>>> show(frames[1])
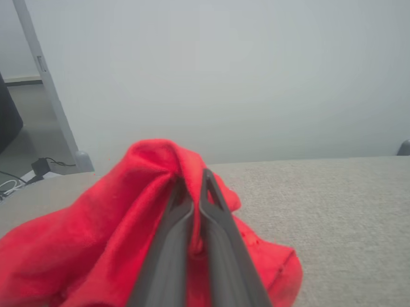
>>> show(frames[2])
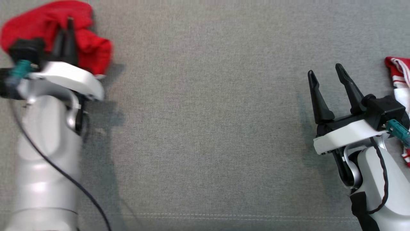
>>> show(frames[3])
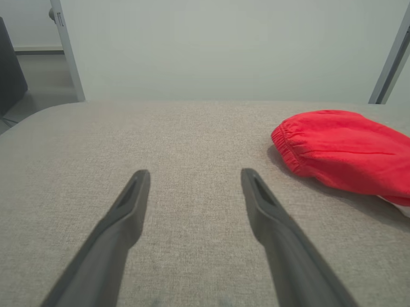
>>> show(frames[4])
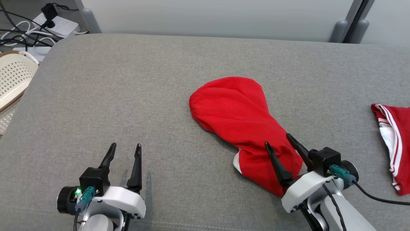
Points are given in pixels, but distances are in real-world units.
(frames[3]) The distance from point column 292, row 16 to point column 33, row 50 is 2721 mm.
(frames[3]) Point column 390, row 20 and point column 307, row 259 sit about 830 mm from each other.
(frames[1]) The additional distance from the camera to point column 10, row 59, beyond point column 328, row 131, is 1478 mm.
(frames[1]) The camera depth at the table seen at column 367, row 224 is 237 mm.
